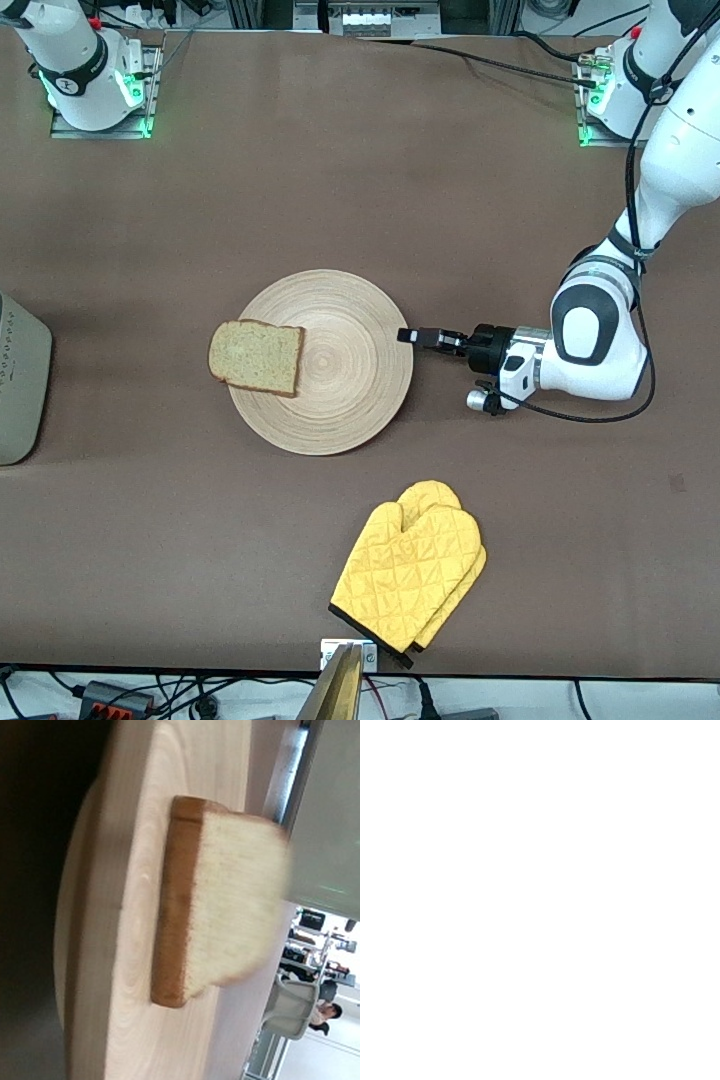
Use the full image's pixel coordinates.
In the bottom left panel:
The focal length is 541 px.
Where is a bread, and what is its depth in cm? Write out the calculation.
Pixel: (209, 901)
Edge pixels: (208, 986), (233, 812)
Size in pixels = √((233 − 208)² + (986 − 812)²) = 176 px
Real size ≈ 7.3 cm
Distance from the camera = focal length × real size / size in pixels = 541 × 7.3 / 176 = 22.4 cm
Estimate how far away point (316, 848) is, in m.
0.63
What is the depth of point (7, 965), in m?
0.21
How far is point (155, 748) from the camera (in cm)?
12.3
